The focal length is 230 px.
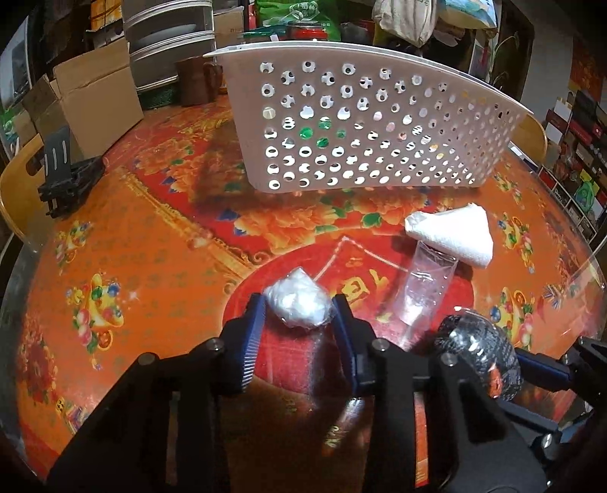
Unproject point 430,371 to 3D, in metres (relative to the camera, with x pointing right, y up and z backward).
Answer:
(0.049, -0.047, -0.066)

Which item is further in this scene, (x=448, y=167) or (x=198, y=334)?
(x=448, y=167)

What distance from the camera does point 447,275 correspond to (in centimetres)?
13.6

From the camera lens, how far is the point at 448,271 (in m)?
0.135

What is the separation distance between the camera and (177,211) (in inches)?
7.51

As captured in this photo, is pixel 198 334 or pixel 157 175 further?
pixel 157 175

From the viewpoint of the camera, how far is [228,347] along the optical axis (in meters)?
0.083

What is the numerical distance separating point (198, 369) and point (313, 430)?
0.241ft

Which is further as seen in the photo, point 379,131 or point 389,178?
point 389,178

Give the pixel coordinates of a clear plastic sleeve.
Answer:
(425,281)

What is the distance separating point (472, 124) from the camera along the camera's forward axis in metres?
0.132

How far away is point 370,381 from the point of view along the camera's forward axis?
6.7 centimetres

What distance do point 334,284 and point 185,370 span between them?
10.5 centimetres

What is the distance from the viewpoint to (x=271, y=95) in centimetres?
11.5

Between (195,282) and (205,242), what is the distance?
35 mm

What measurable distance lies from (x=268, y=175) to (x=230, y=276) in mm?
78

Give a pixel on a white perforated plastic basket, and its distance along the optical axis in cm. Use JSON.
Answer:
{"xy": [364, 125], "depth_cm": 13.7}

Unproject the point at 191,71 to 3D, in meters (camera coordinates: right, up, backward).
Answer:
(-0.203, 0.330, -0.333)

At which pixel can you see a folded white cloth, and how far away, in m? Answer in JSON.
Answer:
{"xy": [453, 233], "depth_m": 0.140}

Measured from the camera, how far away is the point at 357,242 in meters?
0.170
